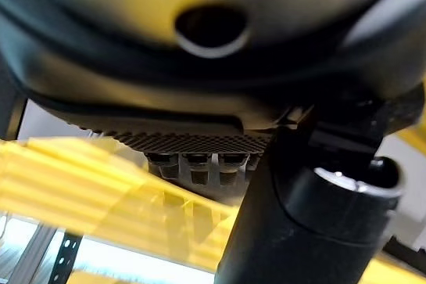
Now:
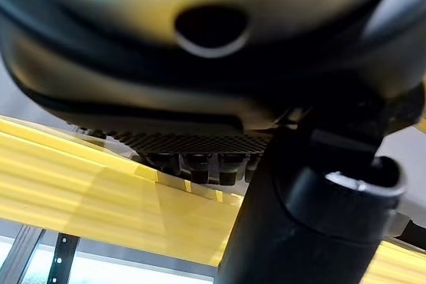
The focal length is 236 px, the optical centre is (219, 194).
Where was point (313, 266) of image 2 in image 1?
on the gripper
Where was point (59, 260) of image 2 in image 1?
[67, 242]
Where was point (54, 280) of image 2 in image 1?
[61, 260]
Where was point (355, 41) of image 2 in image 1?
on the gripper
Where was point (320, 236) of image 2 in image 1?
on the gripper
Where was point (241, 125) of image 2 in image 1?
on the gripper
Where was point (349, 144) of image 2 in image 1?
on the gripper
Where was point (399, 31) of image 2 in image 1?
on the gripper
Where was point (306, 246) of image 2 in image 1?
on the gripper
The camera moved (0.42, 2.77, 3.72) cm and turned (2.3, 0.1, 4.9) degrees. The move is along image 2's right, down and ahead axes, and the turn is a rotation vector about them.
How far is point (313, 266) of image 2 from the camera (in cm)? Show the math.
Match in image 1: it moves with the camera, so can't triangulate
Depth by eye ≈ 6.6 cm
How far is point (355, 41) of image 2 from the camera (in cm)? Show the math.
Match in image 1: it moves with the camera, so can't triangulate
Depth by eye ≈ 4.5 cm
